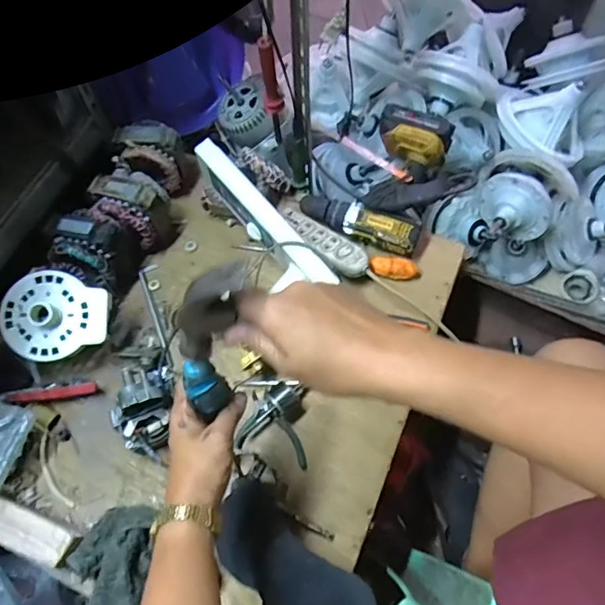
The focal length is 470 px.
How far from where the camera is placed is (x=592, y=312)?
0.851 meters

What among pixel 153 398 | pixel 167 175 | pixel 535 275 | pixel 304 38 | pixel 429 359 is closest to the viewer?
pixel 429 359

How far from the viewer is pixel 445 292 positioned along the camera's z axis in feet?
2.355

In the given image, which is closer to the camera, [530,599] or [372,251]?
[530,599]

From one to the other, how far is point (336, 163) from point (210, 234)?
0.292 meters

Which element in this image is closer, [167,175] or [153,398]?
[153,398]

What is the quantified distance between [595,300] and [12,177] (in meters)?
0.999

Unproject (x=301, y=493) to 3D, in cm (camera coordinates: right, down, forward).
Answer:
(-0.1, 23.8, 58.7)

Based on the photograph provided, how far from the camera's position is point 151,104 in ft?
2.844

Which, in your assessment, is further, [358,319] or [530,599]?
[530,599]

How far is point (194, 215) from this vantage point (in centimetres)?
81.5

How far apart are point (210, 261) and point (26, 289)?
0.839 feet

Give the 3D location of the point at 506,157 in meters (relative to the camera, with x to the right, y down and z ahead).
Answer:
(0.334, -0.238, 0.770)

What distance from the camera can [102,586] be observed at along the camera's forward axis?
520 millimetres

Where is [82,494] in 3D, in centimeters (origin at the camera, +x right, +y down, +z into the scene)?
(-27.6, 24.1, 59.1)

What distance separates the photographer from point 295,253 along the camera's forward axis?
0.629m

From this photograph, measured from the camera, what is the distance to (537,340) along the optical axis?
34.60 inches

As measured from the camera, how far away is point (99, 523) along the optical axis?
1.843 ft

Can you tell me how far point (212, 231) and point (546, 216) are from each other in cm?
54.8

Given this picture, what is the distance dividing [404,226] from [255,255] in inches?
9.33

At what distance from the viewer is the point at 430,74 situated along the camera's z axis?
777 millimetres

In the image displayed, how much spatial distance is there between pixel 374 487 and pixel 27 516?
0.414 m

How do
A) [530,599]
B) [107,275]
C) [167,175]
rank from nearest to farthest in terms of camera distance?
[530,599] < [107,275] < [167,175]
